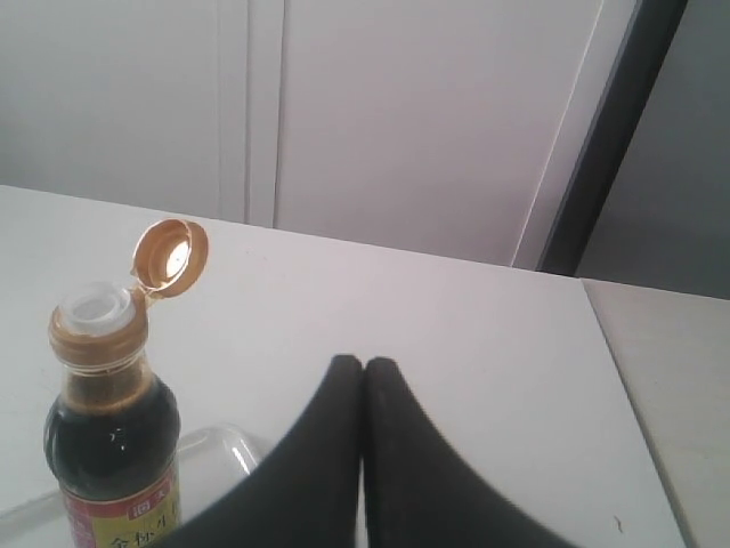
Query: How far back from the lens is the spot at column 494, row 426? No need to be exact. Don't use digits.
Result: fifty-three centimetres
Query: How far off is the spot at column 229, row 85 from whoever took this picture? No need to be exact. Don't use digits.
Result: one hundred six centimetres
Query: Depth comparison between the spot at column 477, row 87 and the spot at column 445, row 367: which is farther?
Result: the spot at column 477, row 87
Query: Give the 3D distance separating the spot at column 445, row 367 and the spot at column 477, row 87. No need to be exact. Don't use digits.
Result: fifty-nine centimetres
Query: I'd like the distance from the camera to the spot at column 273, row 107. No need to be exact. Don't use digits.
Result: one hundred eight centimetres
Query: Find the depth of the spot at column 64, row 61. No need to be exact. Don't use digits.
Result: one hundred eight centimetres
